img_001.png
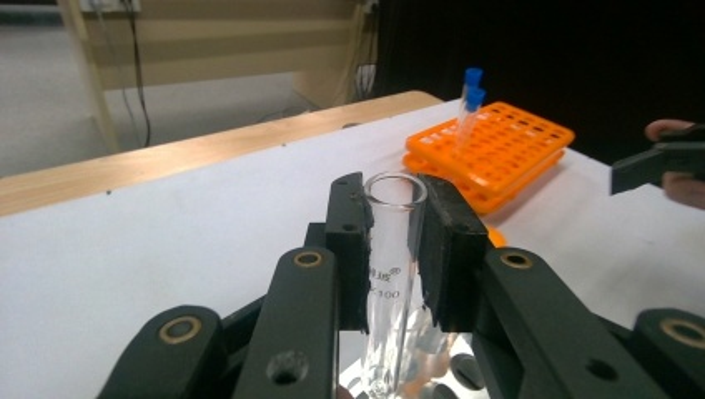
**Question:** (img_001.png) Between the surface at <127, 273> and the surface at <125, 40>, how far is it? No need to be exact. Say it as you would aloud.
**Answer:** fifty-one inches

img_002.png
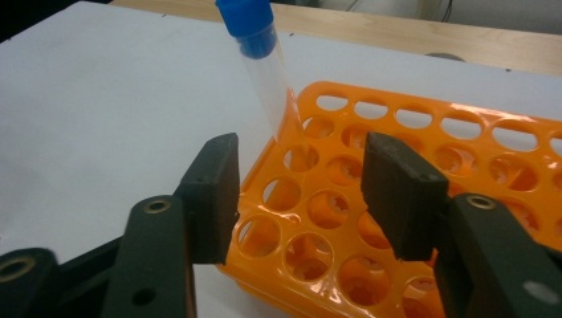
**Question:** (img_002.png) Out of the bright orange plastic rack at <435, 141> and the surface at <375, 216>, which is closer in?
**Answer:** the surface at <375, 216>

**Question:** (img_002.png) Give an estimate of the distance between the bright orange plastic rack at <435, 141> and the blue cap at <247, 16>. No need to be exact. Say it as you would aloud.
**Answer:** four inches

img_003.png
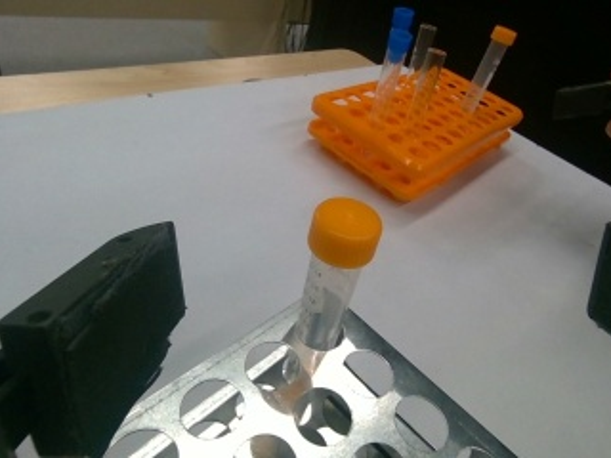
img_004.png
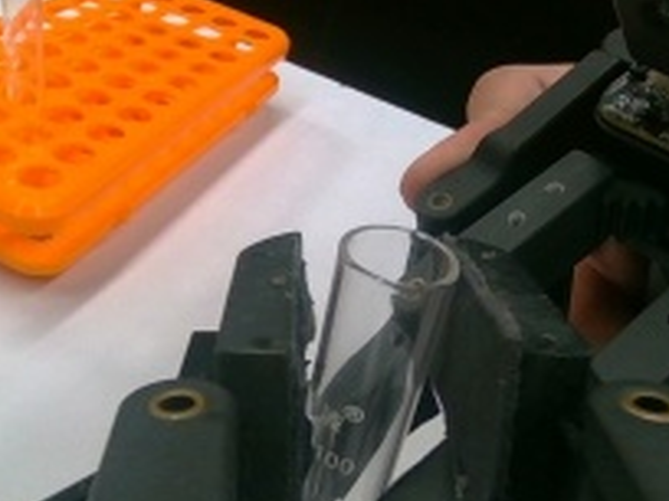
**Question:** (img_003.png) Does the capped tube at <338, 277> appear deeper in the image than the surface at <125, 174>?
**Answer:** nope

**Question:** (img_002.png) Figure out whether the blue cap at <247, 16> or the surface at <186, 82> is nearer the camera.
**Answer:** the blue cap at <247, 16>

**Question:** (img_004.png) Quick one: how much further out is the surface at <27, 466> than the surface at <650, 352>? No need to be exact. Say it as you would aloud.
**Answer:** five inches

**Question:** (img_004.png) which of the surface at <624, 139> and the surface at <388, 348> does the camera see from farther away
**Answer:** the surface at <624, 139>

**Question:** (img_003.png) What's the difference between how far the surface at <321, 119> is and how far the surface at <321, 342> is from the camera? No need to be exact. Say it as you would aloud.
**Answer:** nine inches

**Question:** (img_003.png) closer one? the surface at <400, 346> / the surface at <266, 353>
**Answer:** the surface at <266, 353>

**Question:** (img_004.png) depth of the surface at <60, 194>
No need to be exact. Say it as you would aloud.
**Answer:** eleven inches

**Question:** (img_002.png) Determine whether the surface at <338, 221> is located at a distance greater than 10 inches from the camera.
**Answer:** nope

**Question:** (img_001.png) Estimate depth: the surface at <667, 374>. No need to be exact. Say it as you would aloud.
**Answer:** two inches

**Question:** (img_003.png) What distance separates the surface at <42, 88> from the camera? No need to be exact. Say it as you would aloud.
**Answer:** sixteen inches

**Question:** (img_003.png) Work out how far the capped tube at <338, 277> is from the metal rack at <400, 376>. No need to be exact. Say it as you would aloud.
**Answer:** two inches

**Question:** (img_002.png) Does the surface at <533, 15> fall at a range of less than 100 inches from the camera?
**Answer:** yep

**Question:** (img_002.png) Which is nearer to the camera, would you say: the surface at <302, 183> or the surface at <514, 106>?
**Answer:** the surface at <302, 183>

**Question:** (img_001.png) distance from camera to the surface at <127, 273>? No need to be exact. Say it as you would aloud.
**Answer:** eleven inches

